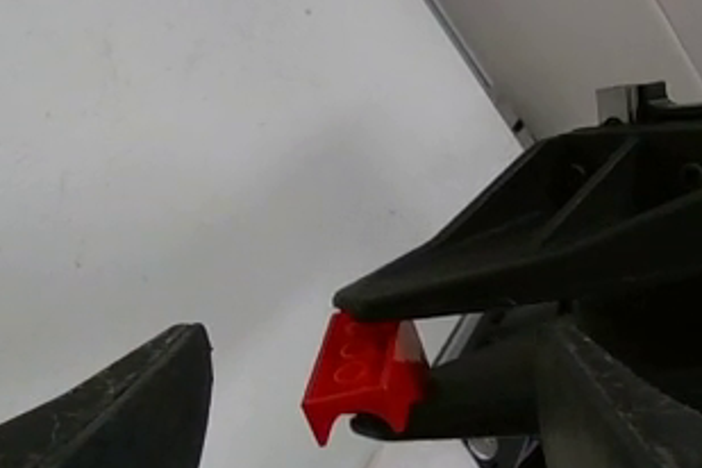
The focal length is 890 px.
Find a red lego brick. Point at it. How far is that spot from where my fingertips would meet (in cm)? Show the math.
Where the fingertips would meet: pixel (366, 341), depth ≈ 14.9 cm
Red lego brick: pixel (373, 362), depth ≈ 16.5 cm
Forward = object depth - fingertip depth = 16.5 - 14.9 = 1.6 cm
Right of the fingertips ≈ 0.1 cm
Down from the fingertips ≈ 0.6 cm
Total distance = √(forward² + right² + down²) = √(1.6² + 0.1² + 0.6²) = 1.7 cm
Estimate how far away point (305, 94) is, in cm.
56.6
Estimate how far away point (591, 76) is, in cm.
80.4
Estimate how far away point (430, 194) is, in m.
0.63
